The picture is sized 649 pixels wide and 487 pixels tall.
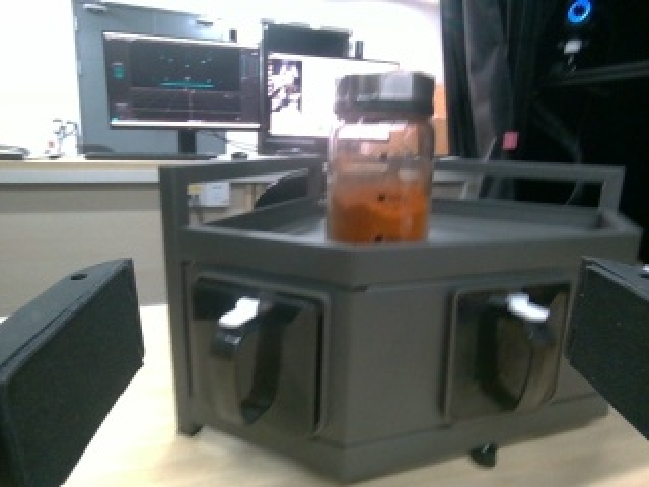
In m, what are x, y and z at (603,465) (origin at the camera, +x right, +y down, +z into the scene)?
(0.172, 0.137, 0.277)

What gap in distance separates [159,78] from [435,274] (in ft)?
5.843

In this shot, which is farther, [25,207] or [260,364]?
[25,207]

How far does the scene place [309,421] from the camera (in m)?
0.230

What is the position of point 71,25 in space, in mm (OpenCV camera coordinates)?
(-1921, -1660, 3238)

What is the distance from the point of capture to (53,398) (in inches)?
2.55

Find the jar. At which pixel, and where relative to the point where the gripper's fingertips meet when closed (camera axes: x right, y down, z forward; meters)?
(380, 161), offset (0.023, -0.050, 0.120)

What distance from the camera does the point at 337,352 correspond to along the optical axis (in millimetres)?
219

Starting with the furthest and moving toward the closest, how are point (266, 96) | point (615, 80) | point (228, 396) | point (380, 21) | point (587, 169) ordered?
point (380, 21), point (266, 96), point (615, 80), point (587, 169), point (228, 396)

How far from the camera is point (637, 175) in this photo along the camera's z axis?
1372 millimetres

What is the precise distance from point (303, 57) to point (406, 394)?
1.826 metres

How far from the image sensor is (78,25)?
3250 millimetres

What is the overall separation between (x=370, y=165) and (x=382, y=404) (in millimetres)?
126

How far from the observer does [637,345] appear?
0.079 meters

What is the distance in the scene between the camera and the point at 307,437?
0.787ft

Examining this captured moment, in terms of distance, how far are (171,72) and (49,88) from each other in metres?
2.221

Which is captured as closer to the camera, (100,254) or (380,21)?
(100,254)

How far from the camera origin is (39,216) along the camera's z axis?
137.5cm
